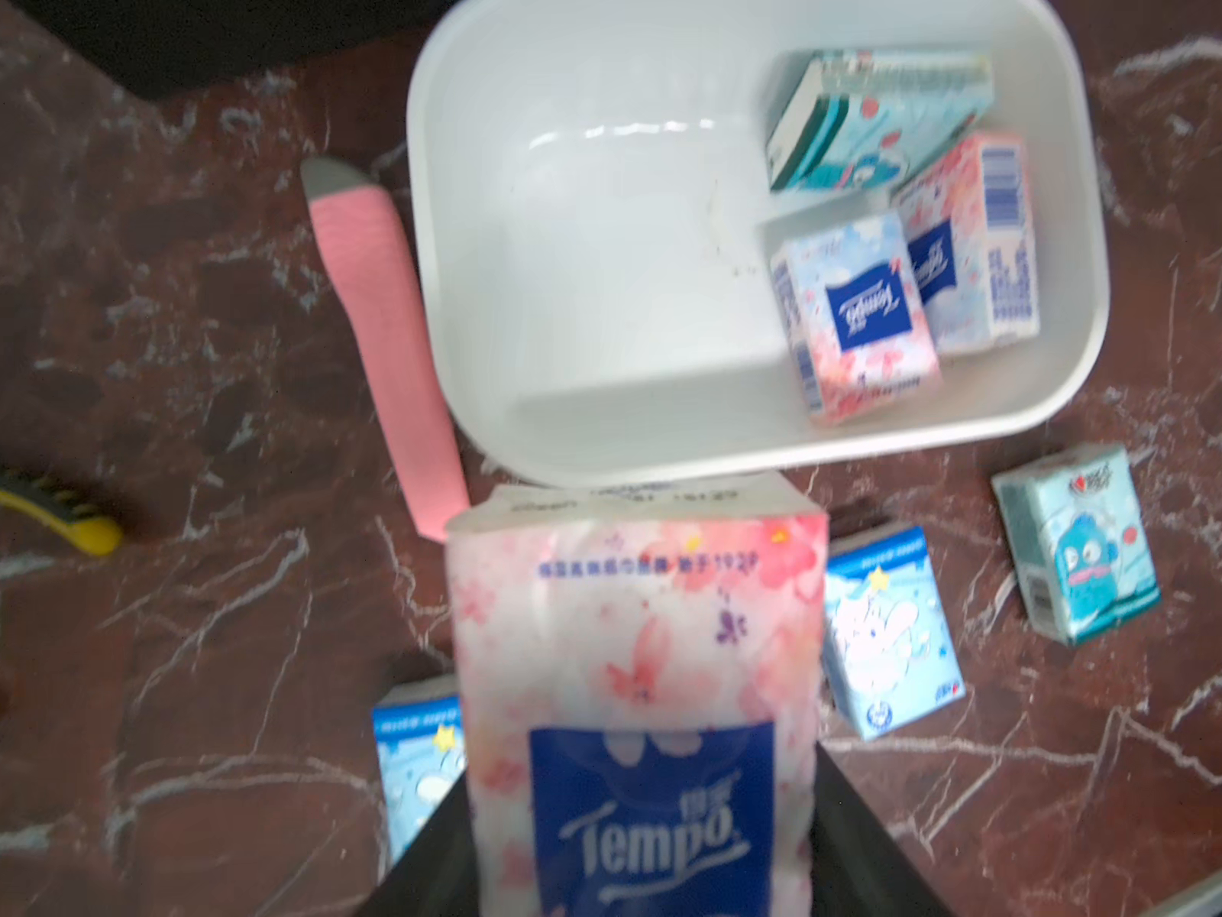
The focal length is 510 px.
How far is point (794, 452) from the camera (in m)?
0.177
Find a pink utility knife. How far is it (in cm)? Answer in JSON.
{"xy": [356, 218], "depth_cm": 21.3}
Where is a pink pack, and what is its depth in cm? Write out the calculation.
Position in the image: (636, 606)
Edges: (460, 695), (816, 695)
Span in pixels = 816 - 460 = 356 px
Actual span ≈ 4.5 cm
Depth = focal length × actual span / span in pixels = 510 × 4.5 / 356 = 6.4 cm
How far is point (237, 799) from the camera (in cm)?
21.7
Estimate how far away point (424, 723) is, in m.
0.199
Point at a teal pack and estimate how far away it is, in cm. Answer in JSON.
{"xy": [1069, 498], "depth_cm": 22.7}
